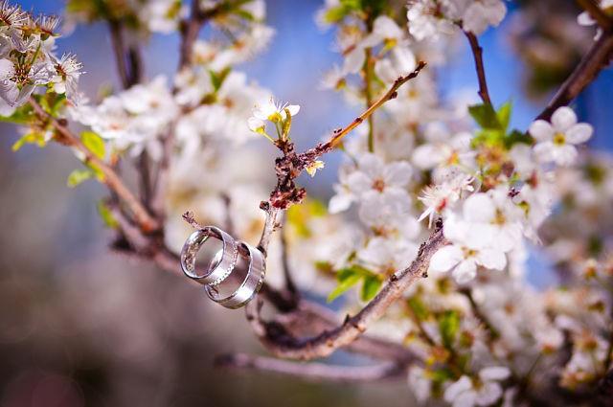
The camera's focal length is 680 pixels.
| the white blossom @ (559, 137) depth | 23.3 centimetres. |
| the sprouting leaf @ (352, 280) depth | 27.4 centimetres. |
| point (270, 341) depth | 27.1 centimetres. |
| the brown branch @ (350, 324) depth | 24.5 centimetres. |
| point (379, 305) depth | 23.5 centimetres. |
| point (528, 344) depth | 36.2 centimetres. |
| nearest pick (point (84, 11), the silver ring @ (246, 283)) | The silver ring @ (246, 283). |
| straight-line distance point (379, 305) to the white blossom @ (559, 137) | 8.5 centimetres. |
